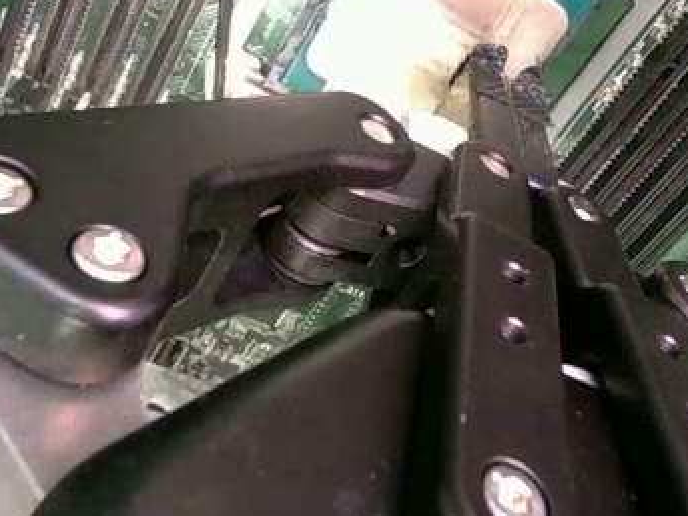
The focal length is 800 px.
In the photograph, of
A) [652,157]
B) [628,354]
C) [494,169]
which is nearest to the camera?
[628,354]

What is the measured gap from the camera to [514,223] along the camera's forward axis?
0.347 feet

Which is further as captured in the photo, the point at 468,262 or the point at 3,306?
the point at 468,262

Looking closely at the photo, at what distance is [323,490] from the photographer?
6.6 centimetres

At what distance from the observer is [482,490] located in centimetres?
6.3

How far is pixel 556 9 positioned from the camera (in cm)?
14.9

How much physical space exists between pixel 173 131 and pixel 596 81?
0.358 feet

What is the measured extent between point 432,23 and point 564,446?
0.104 metres

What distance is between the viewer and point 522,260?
0.312 feet

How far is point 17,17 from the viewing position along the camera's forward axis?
16.3 centimetres

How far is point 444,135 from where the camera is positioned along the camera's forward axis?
14.3cm

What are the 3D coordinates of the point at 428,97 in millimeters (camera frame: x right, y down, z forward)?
(18, -34, 165)

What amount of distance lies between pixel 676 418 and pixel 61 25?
0.460 feet

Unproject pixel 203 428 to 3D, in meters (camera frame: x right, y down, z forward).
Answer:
(-0.011, 0.013, 0.066)

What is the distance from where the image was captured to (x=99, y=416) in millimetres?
72

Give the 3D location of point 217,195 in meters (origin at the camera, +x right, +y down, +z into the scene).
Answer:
(-0.014, -0.007, 0.090)

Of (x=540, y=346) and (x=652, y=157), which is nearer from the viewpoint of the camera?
(x=540, y=346)

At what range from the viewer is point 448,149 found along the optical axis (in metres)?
0.141

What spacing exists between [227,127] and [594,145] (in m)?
0.105

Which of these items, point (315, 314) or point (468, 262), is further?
point (315, 314)

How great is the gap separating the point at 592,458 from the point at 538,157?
0.064 m

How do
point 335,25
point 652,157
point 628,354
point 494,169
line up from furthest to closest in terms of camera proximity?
point 652,157 > point 335,25 > point 494,169 > point 628,354
